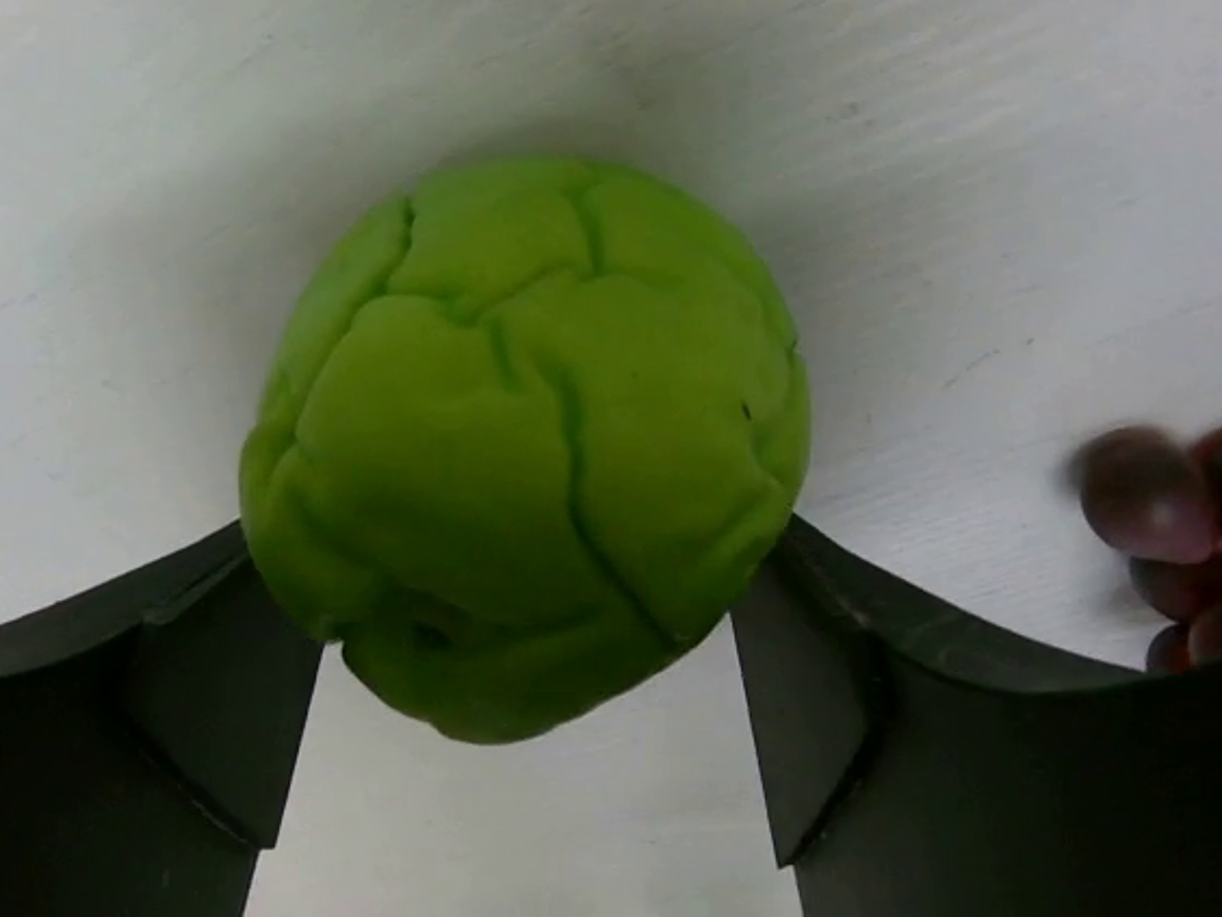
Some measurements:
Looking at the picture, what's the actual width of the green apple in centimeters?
The green apple is roughly 6.2 cm across.
